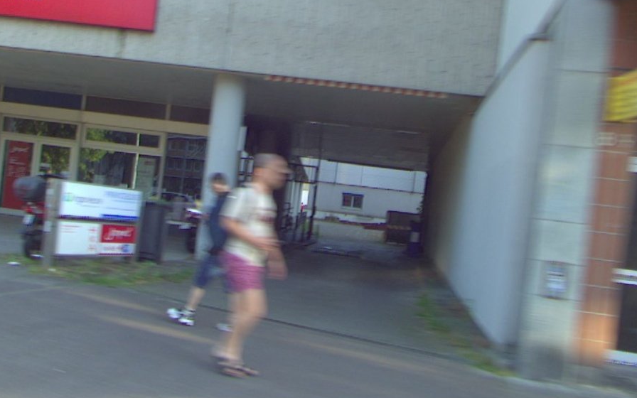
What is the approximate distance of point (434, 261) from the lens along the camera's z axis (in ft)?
65.7

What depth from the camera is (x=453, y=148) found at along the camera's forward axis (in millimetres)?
17732

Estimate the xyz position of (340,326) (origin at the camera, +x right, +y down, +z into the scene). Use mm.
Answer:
(261, 1506, 8626)

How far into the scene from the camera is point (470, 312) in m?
9.80

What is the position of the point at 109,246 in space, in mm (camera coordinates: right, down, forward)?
(-3269, 717, 10658)

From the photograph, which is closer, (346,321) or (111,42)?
(346,321)

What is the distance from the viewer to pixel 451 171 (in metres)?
17.7

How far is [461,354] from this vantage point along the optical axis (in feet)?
25.0

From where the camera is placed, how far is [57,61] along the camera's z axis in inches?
538

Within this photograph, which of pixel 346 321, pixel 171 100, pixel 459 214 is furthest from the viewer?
pixel 171 100

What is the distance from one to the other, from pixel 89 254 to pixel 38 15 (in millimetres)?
5018

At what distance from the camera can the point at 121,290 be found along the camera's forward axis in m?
9.25

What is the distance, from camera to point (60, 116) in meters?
18.7

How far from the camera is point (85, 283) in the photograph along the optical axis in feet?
30.4

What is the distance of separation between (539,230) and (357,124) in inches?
453

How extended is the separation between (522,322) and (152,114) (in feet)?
45.4

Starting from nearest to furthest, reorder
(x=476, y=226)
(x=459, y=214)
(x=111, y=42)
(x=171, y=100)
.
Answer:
(x=476, y=226) < (x=111, y=42) < (x=459, y=214) < (x=171, y=100)

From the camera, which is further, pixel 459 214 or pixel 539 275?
pixel 459 214

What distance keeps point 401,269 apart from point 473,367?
11301 mm

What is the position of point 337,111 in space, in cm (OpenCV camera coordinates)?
(40, -195, 1633)

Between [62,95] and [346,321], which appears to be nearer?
[346,321]

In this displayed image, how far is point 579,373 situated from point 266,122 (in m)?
14.3

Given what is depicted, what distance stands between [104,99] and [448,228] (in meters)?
9.73
